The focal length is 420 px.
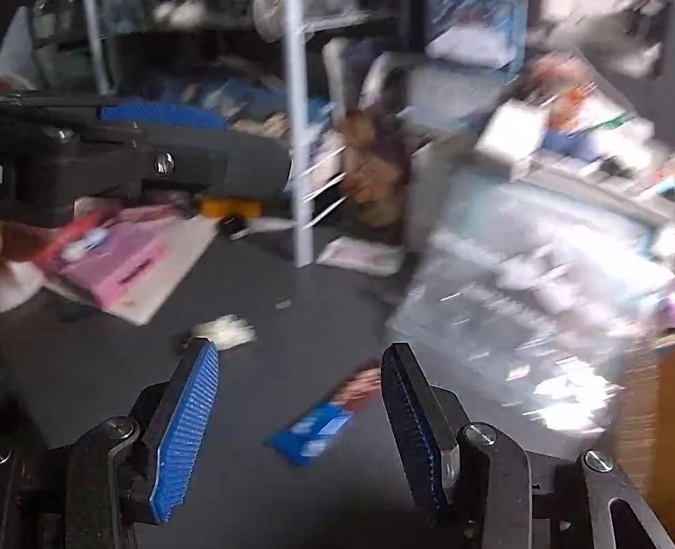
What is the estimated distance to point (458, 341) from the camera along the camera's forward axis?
35.9 centimetres

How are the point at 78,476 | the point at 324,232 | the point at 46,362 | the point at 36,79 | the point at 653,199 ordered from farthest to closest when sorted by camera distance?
the point at 36,79 → the point at 324,232 → the point at 46,362 → the point at 653,199 → the point at 78,476

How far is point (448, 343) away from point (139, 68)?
0.57 metres

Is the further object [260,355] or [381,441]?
[260,355]

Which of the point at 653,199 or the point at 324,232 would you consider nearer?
the point at 653,199

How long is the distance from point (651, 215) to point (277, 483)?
1.230 feet

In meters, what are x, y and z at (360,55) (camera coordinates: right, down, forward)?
(0.031, -0.247, 0.432)

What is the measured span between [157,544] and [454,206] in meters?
0.36

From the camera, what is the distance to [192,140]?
0.10 meters

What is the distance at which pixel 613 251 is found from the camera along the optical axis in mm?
313

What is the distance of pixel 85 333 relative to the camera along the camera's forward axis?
0.37m

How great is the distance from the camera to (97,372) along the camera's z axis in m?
0.34

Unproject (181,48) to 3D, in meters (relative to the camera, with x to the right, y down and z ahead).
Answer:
(-0.247, -0.364, 0.578)

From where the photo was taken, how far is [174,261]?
1.515ft

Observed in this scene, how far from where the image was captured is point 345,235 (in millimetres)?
511

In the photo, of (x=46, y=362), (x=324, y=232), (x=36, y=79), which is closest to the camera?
(x=46, y=362)

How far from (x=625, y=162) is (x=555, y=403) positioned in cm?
22.2

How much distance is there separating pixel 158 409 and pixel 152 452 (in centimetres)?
1.4

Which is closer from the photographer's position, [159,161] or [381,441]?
[159,161]

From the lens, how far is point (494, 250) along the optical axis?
0.36 m

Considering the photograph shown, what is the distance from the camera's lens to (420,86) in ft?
1.28

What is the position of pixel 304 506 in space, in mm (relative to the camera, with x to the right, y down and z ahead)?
(-19, 163, 263)

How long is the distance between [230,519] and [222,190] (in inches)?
9.43
